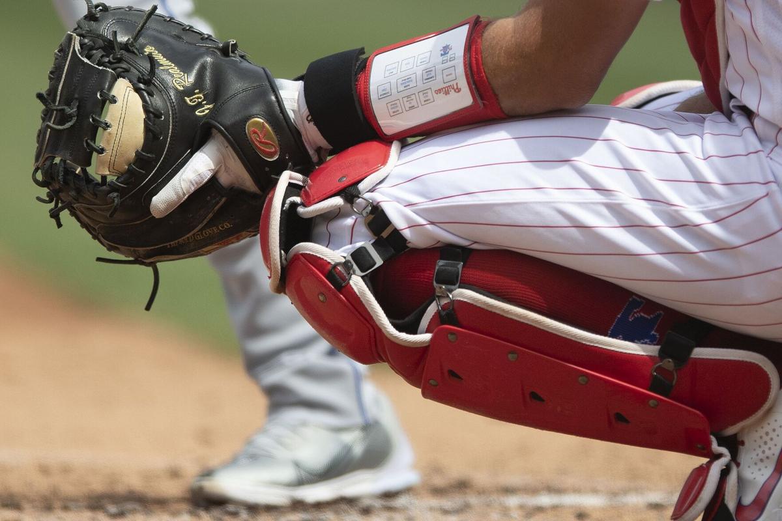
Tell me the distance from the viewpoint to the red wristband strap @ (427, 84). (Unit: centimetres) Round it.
The distance from the camera to the red wristband strap @ (427, 84) comes out to 120 centimeters.

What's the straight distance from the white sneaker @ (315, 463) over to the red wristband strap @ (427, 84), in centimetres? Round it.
A string stretched from the white sneaker @ (315, 463) to the red wristband strap @ (427, 84) would measure 63 centimeters.

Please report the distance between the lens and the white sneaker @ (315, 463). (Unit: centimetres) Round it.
Seen from the camera, the white sneaker @ (315, 463) lies at a depth of 165 centimeters.

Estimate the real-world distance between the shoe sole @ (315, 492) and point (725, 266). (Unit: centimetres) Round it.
Taking depth into account, the shoe sole @ (315, 492) and point (725, 266) are 71 centimeters apart.

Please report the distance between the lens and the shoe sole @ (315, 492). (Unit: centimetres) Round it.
In this image, the depth of the shoe sole @ (315, 492) is roughly 165 centimeters.

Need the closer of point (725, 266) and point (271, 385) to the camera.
Of point (725, 266) and point (271, 385), the lower depth value goes to point (725, 266).

